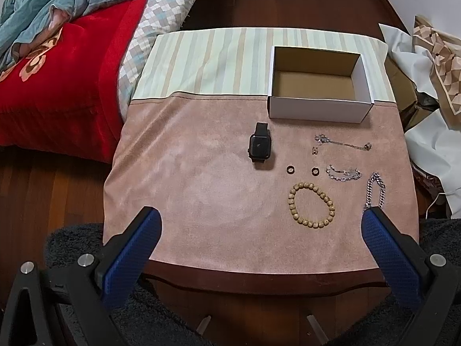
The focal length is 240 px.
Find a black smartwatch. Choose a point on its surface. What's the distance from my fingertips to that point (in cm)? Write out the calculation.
Where the fingertips would meet: at (259, 200), depth: about 13.1 cm
Black smartwatch: at (260, 146), depth: about 38.1 cm
Ahead = object depth - fingertip depth = 38.1 - 13.1 = 25.0 cm
Right of the fingertips: about 0.1 cm
Down from the fingertips: about -2.1 cm
Straight-line distance = sqrt(ahead^2 + right^2 + down^2) = sqrt(25.0^2 + 0.1^2 + (-2.1)^2) = 25.1 cm
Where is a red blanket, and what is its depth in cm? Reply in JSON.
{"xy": [60, 90], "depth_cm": 45.6}
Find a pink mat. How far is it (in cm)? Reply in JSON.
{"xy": [195, 185], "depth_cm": 40.0}
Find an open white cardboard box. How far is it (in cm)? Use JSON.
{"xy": [320, 106], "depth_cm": 40.4}
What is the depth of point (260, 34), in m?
0.552
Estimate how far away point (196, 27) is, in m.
1.228
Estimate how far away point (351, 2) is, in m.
1.341
